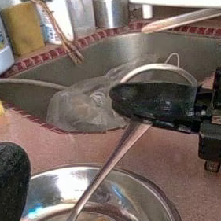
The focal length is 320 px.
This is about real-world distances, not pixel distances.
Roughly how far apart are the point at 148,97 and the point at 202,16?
1.571 ft

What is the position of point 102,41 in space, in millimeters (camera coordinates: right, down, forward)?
(-17, -148, 700)

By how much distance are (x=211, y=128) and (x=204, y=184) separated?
6.1cm

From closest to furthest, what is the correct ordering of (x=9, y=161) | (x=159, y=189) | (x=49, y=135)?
1. (x=9, y=161)
2. (x=159, y=189)
3. (x=49, y=135)

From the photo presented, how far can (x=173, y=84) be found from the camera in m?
0.223

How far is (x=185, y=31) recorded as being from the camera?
652 millimetres

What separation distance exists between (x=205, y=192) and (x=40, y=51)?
491mm

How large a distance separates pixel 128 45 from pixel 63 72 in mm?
167

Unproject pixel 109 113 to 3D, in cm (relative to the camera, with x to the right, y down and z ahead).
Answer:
(-0.2, 0.6, 58.6)

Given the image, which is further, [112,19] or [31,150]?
[112,19]

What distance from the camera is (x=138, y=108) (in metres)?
0.225

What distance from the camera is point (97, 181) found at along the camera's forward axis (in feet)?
0.749

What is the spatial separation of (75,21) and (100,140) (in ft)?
1.371

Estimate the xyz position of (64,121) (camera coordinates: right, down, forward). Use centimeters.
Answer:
(-8.1, 1.9, 55.5)

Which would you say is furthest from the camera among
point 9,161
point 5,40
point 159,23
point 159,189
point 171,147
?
point 159,23

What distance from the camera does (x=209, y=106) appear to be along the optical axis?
0.204 meters

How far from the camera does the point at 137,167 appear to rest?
0.886ft

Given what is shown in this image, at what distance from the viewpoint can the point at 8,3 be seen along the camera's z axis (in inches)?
24.53

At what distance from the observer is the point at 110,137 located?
0.319 m

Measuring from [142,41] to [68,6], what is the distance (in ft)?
0.560

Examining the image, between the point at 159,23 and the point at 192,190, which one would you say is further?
the point at 159,23

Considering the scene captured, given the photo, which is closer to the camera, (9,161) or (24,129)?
(9,161)

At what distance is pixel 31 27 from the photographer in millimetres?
635
